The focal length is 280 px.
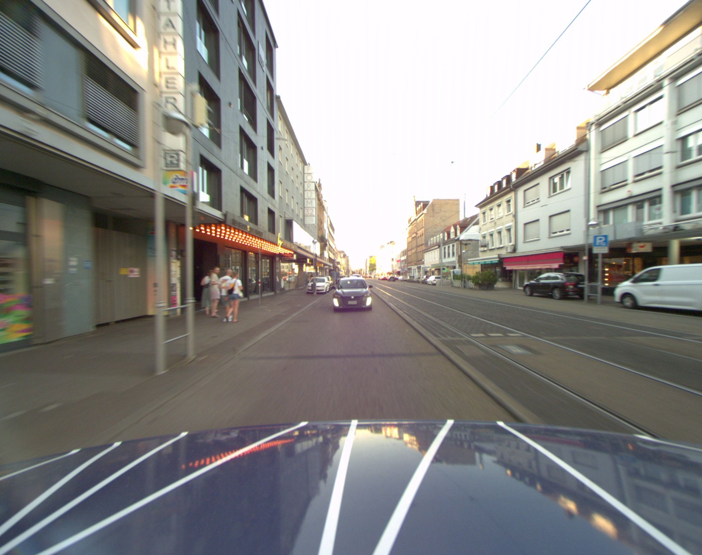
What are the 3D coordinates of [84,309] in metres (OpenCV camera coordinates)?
(-6.47, 0.78, 6.98)

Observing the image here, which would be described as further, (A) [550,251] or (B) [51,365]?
(A) [550,251]

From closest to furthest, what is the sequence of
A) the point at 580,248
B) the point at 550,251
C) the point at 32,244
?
the point at 32,244 < the point at 580,248 < the point at 550,251

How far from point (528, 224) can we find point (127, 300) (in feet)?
100

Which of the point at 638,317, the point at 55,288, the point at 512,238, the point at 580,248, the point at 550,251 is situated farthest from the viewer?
the point at 512,238

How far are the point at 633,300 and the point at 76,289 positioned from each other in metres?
19.7

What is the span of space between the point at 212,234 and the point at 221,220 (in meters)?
1.93

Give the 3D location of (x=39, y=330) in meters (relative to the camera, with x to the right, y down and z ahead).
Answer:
(-6.40, 1.08, 5.93)

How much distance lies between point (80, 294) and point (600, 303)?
20864 mm

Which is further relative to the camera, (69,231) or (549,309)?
(549,309)

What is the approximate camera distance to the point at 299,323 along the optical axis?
10.3 m

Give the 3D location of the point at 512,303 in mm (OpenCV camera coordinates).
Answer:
(9162, 1454, 15891)

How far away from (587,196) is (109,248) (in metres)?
27.0

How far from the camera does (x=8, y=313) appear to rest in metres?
5.52

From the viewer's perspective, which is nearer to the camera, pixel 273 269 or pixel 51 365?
pixel 51 365

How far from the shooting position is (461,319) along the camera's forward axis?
9.71 meters

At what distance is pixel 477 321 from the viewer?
31.1 feet

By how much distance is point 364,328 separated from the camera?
29.1ft

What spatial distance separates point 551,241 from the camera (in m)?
23.4

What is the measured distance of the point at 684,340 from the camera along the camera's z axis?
20.9 ft

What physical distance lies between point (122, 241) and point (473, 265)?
127ft

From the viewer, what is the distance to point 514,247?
28969mm

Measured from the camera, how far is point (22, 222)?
5.74 meters
